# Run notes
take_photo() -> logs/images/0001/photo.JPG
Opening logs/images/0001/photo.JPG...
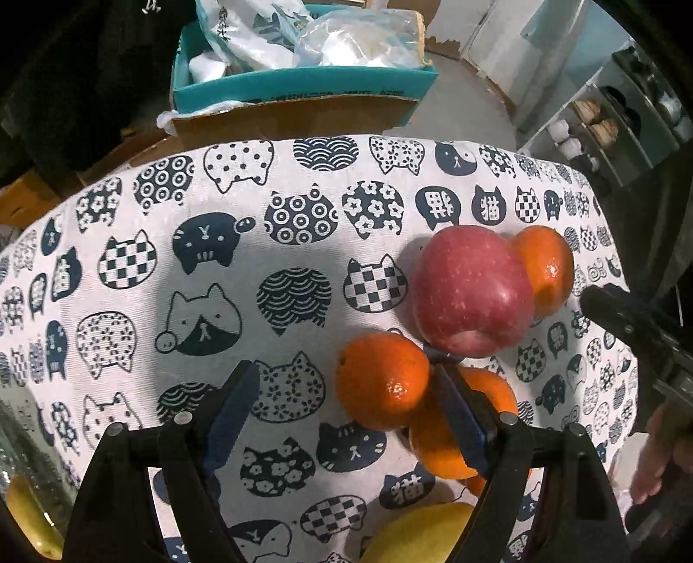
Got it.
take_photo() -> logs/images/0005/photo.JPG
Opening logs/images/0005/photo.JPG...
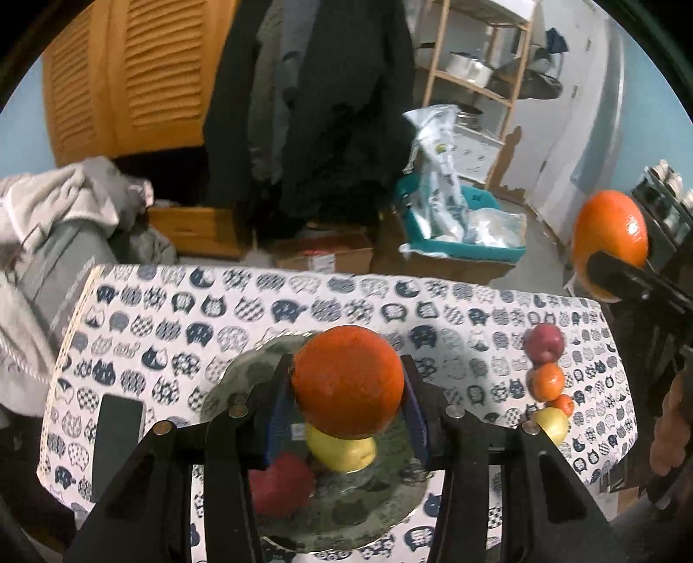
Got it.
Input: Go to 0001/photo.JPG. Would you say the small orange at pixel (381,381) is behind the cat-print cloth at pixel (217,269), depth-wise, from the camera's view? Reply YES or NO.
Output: NO
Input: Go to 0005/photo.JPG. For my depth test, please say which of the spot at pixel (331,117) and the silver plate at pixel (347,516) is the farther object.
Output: the spot at pixel (331,117)
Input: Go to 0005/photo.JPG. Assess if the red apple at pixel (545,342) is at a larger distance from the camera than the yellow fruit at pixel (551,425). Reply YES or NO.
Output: YES
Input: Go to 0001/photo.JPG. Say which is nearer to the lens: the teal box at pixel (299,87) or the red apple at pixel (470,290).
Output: the red apple
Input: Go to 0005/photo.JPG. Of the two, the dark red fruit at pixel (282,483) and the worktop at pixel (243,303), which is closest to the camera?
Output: the dark red fruit
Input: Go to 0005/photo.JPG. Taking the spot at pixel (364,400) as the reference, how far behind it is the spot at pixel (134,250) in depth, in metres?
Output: 0.499 metres
